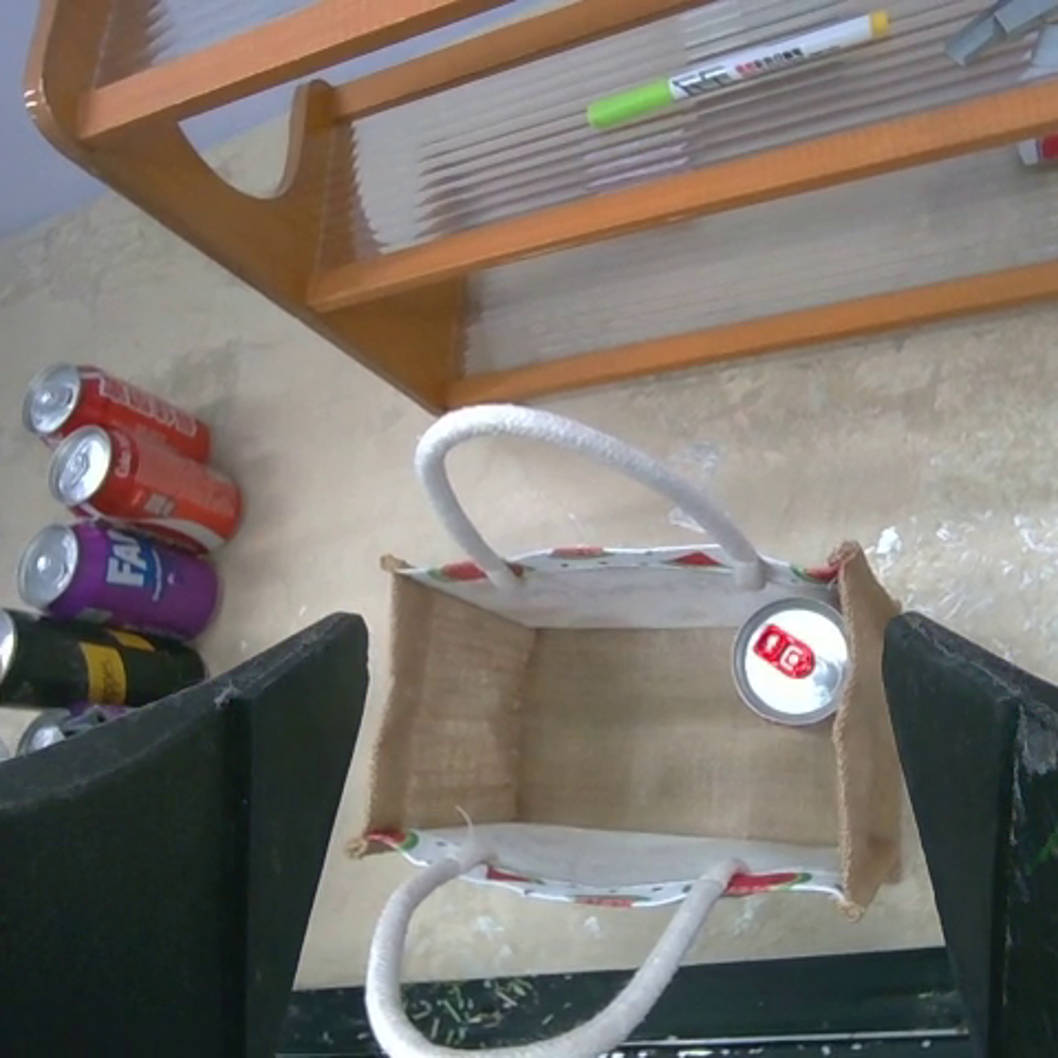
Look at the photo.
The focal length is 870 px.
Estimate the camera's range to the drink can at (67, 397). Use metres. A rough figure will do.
0.57 metres from the camera.

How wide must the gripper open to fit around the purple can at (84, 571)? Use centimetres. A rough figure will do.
The purple can at (84, 571): about 6 centimetres.

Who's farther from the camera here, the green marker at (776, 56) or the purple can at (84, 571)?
That would be the purple can.

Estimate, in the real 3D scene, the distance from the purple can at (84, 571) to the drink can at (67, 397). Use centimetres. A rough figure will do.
Around 13 centimetres, point to point.

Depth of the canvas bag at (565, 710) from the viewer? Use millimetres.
Estimated at 512 millimetres.

